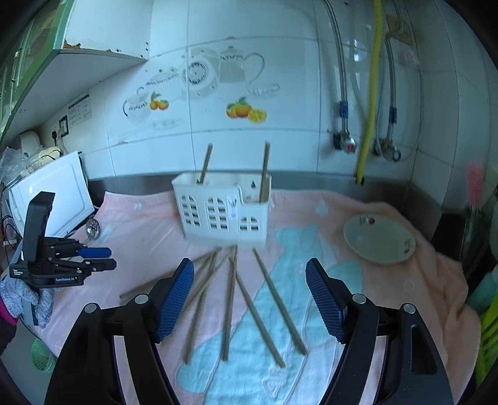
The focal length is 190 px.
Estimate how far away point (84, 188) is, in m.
0.488
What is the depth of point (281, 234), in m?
0.436
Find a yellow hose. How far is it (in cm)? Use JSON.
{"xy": [374, 89], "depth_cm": 29.5}
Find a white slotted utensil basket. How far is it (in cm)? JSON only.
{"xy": [222, 211], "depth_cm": 35.9}
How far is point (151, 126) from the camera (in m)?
0.457
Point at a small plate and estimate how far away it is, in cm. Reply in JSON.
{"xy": [379, 239], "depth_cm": 37.0}
